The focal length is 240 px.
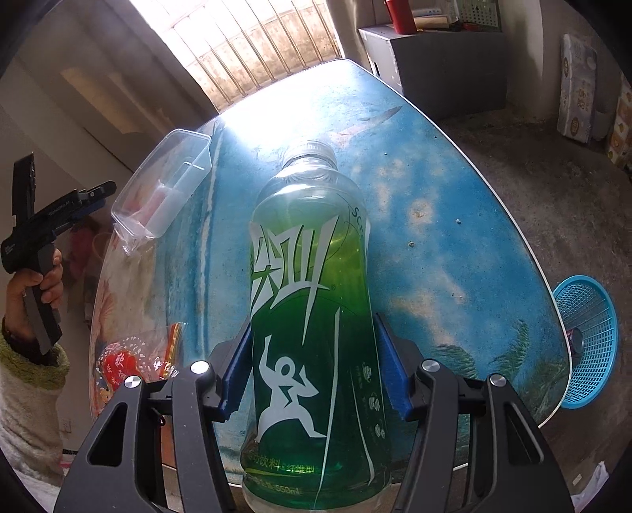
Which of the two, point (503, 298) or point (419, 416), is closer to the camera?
point (419, 416)

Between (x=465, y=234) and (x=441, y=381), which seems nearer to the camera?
(x=441, y=381)

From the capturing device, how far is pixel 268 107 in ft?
1.096

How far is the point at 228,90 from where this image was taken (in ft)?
5.637

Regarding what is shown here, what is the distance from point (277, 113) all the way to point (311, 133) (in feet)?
0.341

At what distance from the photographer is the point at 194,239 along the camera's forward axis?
248mm

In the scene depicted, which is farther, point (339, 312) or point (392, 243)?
point (392, 243)

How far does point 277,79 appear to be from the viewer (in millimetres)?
1702

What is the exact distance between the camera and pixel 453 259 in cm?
14.1

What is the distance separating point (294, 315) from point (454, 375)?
0.067 metres

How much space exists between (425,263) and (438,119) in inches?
39.20

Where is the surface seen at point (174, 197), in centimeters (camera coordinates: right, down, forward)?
(-18.1, -8.3, 27.1)

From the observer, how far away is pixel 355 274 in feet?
0.365

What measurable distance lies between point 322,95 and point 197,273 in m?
0.288

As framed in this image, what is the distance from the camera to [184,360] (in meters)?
0.186

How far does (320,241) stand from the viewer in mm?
113

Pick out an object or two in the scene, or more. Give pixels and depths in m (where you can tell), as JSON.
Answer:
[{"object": "container", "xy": [166, 190]}, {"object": "upright green drink bottle", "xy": [312, 296], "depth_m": 0.102}, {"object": "red snack wrapper", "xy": [123, 363], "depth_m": 0.163}, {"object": "blue mesh basket", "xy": [589, 339]}]

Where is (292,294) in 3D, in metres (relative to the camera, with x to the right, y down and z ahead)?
(-0.009, 0.014, 0.103)
